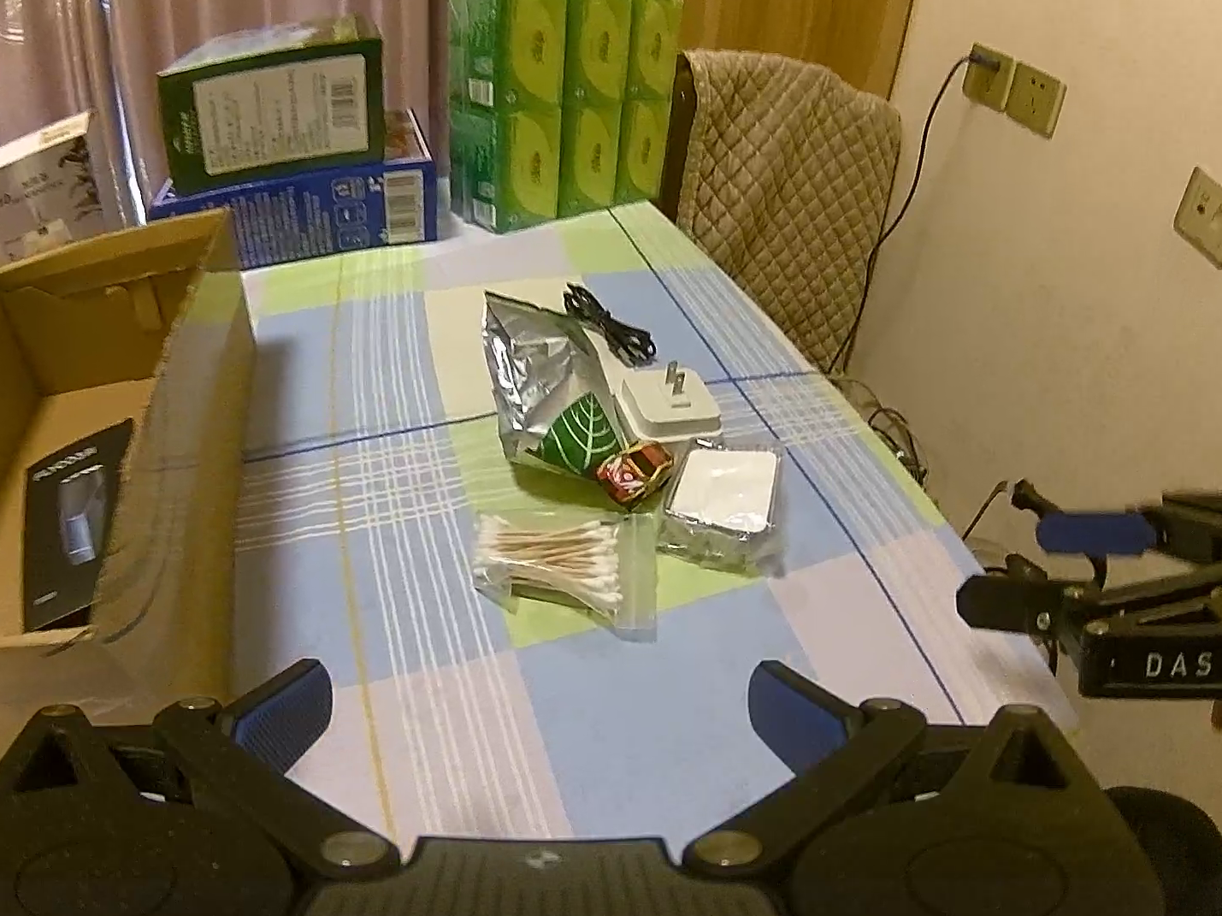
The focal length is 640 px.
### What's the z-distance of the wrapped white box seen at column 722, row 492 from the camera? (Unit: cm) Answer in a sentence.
The scene depth at the wrapped white box seen at column 722, row 492 is 34.7 cm.

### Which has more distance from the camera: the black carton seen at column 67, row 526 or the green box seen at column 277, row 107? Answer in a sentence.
Between the black carton seen at column 67, row 526 and the green box seen at column 277, row 107, the one that lies farther from the camera is the green box.

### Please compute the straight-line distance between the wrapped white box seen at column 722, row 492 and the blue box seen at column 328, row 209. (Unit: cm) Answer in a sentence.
Measured point to point, the wrapped white box seen at column 722, row 492 and the blue box seen at column 328, row 209 are 44.6 cm apart.

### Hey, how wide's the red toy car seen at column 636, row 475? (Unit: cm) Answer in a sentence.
The true width of the red toy car seen at column 636, row 475 is 3.0 cm.

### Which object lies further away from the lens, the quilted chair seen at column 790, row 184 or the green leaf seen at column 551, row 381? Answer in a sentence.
Between the quilted chair seen at column 790, row 184 and the green leaf seen at column 551, row 381, the greater distance from the camera belongs to the quilted chair.

